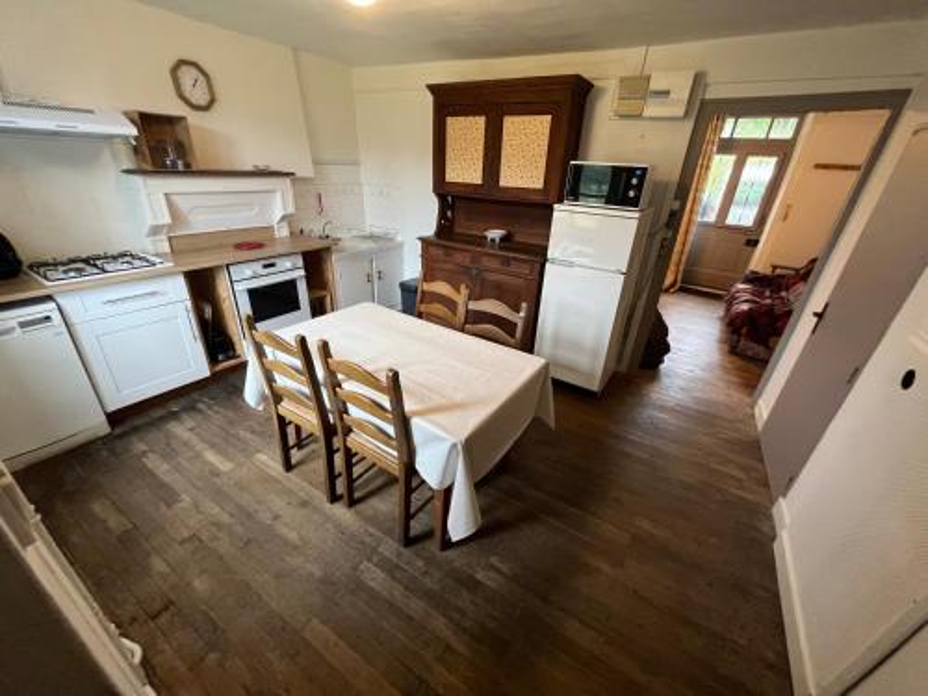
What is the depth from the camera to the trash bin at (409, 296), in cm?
385.7
